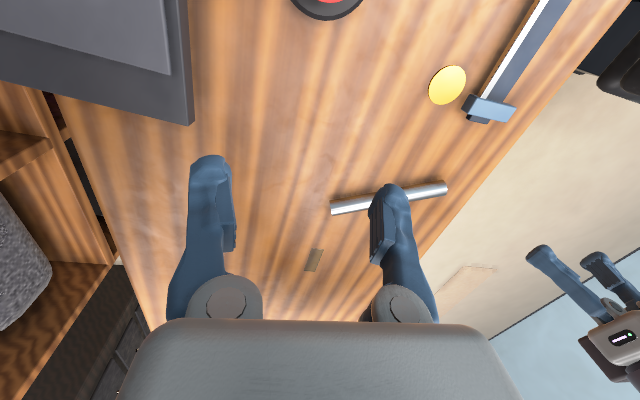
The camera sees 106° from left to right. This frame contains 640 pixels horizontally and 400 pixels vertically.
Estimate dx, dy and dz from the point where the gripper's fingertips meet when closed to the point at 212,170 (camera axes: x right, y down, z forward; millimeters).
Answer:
(-36, -6, -26)

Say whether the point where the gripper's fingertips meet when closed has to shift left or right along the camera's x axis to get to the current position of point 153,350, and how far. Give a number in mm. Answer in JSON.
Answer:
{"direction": "left", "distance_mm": 19}

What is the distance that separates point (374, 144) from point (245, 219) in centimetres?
24.0

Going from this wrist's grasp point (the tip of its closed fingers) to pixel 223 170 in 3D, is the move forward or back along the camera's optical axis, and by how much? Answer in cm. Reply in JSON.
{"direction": "back", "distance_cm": 2.3}

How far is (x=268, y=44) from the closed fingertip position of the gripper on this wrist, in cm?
20.8

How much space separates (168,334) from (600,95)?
5.980ft

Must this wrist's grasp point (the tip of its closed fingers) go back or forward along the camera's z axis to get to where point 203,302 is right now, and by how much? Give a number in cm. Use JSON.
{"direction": "back", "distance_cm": 6.3}

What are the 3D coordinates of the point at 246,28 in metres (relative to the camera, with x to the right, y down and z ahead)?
(-0.074, -0.172, 0.242)

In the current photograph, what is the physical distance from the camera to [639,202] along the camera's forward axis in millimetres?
1667

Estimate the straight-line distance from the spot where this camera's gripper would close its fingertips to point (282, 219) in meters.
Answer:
0.299

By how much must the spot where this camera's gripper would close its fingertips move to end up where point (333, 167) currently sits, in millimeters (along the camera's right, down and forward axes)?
(27, -41, 232)

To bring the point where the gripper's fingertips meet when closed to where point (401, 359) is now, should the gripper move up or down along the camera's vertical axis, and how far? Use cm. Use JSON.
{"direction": "down", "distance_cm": 3.7}

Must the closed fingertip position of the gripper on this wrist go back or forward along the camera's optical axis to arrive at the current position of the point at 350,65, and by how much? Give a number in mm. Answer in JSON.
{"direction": "forward", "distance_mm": 148}

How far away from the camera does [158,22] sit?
201 mm

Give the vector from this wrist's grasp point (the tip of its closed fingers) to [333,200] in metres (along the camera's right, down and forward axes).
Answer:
(0.029, 0.007, 0.260)

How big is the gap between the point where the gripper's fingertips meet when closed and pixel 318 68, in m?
0.204

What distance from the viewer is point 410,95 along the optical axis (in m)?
0.298

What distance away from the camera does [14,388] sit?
17.97 inches

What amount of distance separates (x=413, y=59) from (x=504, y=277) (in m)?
2.600

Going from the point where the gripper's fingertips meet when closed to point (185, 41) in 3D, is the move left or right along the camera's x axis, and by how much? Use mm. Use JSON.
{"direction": "left", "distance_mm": 115}
